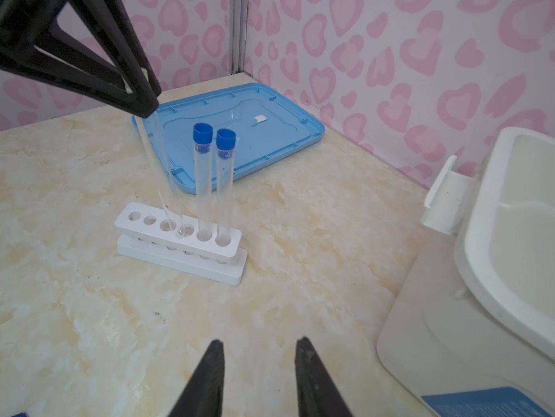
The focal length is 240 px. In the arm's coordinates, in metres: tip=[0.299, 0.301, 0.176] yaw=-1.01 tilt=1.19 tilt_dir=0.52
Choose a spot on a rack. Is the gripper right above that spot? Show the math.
Rack: at (177, 256)
Going straight down, the gripper lands at: (238, 403)
Gap right in the picture ≈ -0.079 m
Gap up in the picture ≈ 0.131 m
Picture right, in the arm's axes = (cos(yaw), sin(yaw)) = (cos(-1.01), sin(-1.01)) = (0.532, -0.847)
Picture up, in the arm's axes = (-sin(yaw), cos(yaw)) = (0.847, 0.532)
Move = gap right × picture right + gap up × picture up = -0.079 × (0.532, -0.847) + 0.131 × (0.847, 0.532) = (0.069, 0.137) m
New position = tip + move = (0.299, 0.301) + (0.069, 0.137) = (0.368, 0.438) m
Length of the move = √(0.069² + 0.137²) = 0.153 m
Lined up (within 0.02 m)? 0.153 ≥ 0.02, so no
